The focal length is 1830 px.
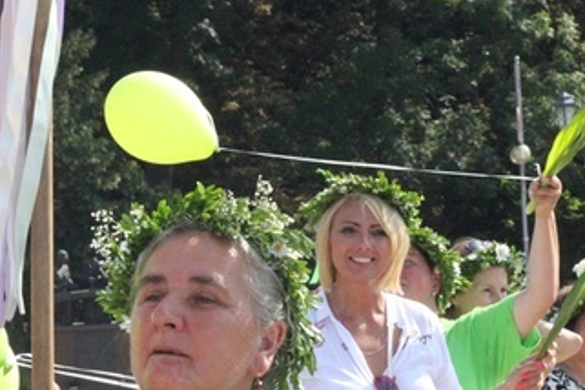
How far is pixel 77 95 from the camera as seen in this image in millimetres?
31060

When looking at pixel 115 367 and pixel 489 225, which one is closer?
pixel 115 367

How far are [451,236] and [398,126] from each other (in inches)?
112

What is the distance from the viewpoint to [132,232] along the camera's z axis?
11.1 feet

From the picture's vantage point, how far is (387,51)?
109ft

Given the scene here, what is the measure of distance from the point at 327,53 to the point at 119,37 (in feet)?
13.8

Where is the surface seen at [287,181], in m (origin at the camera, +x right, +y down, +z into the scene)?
(-0.10, -0.24, 31.97)

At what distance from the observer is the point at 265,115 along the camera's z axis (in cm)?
3383

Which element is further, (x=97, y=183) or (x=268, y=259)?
(x=97, y=183)

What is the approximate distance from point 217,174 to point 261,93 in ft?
7.16

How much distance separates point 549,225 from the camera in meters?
5.68

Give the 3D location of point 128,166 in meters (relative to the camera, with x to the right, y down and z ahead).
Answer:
(-2.81, -0.48, 31.26)

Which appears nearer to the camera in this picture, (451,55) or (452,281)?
(452,281)

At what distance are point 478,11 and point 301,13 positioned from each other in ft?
13.8

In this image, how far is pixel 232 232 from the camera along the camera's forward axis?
320 cm

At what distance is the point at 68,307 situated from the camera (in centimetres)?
2780

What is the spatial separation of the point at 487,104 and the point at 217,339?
105ft

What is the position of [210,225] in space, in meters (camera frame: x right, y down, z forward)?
(-0.14, 0.05, 3.22)

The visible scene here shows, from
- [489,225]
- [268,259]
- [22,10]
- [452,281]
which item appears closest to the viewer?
[22,10]

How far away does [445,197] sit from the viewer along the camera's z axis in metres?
33.6

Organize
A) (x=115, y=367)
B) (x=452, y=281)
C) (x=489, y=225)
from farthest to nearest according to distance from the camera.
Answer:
(x=489, y=225) → (x=115, y=367) → (x=452, y=281)

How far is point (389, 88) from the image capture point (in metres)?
33.0

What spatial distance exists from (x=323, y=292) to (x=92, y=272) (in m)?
25.5
